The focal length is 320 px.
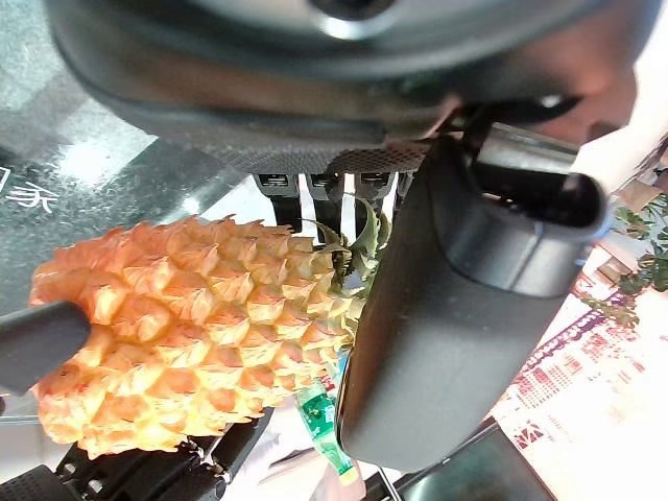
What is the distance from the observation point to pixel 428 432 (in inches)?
3.07

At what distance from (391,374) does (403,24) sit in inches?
2.43

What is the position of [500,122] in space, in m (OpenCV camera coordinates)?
(0.024, -0.023, 0.051)

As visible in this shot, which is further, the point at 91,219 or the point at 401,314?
the point at 91,219

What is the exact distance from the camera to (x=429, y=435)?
0.08m

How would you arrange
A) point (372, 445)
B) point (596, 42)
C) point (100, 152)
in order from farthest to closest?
point (100, 152) > point (372, 445) > point (596, 42)

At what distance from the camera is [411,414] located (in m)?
0.07

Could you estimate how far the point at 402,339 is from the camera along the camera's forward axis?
2.54 inches

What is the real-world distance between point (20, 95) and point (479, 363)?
0.887ft

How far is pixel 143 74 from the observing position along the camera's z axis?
0.153 ft

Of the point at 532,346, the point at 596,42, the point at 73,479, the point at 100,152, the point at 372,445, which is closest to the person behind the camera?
the point at 596,42

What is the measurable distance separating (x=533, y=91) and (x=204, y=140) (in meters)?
0.06

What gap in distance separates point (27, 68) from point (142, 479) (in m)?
0.23

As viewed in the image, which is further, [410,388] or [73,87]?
[73,87]

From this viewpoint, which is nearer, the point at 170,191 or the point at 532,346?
the point at 532,346

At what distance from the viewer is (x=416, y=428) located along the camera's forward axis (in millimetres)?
78

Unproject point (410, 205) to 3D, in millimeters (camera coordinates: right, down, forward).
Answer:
(12, -12, 63)

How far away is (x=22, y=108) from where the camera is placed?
18.4 centimetres

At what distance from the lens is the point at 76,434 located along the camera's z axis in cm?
10.9

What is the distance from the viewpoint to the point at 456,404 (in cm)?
7.0

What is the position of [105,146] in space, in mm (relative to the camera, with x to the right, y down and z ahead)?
(-173, -84, 226)
